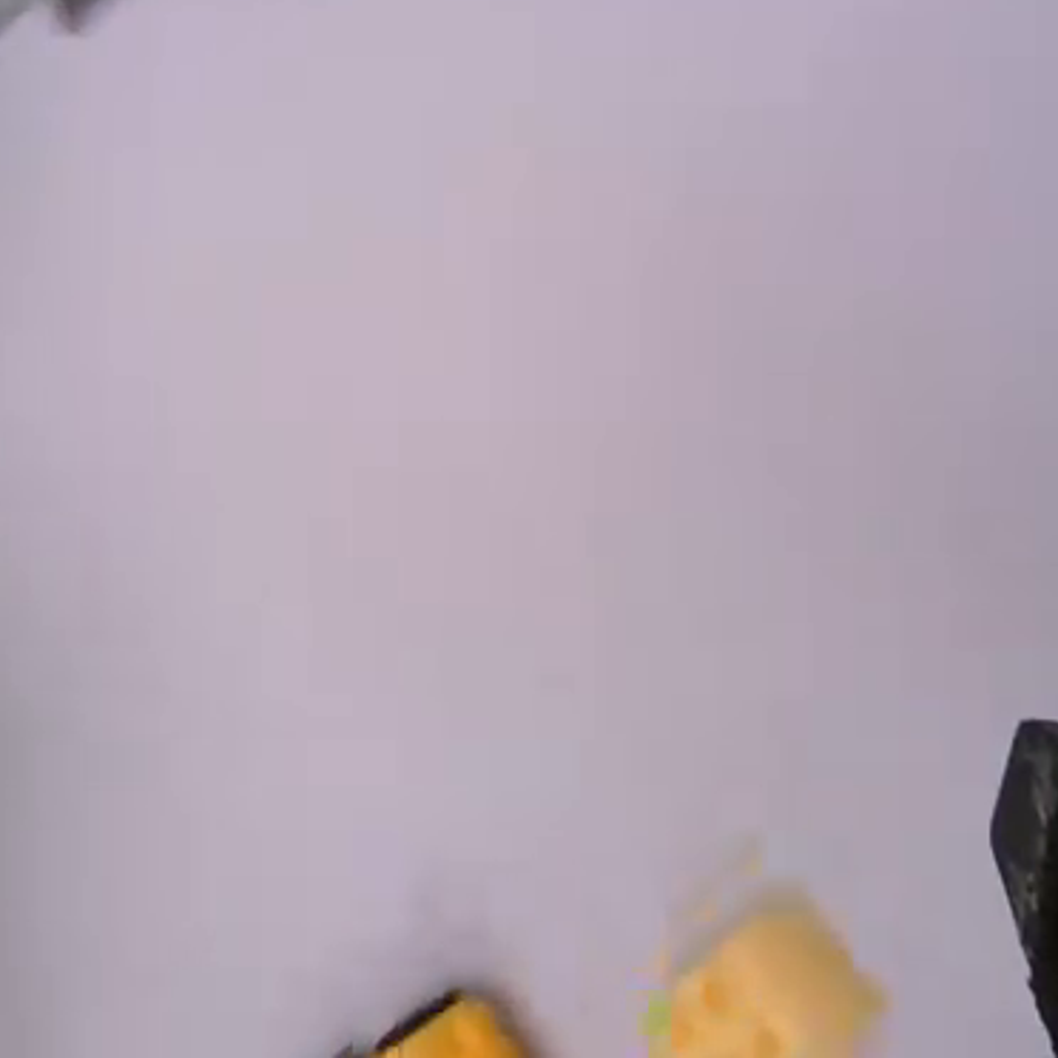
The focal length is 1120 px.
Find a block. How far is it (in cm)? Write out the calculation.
Position in the image: (775, 991)
Edges: (669, 975), (868, 975)
Apparent size = 868 − 669 = 199 px
True size ≈ 5.0 cm
Depth = focal length × true size ÷ apparent size = 1120 × 5.0 ÷ 199 = 28.1 cm
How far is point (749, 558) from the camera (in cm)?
28.3
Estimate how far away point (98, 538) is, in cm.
41.4
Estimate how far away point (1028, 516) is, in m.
0.250
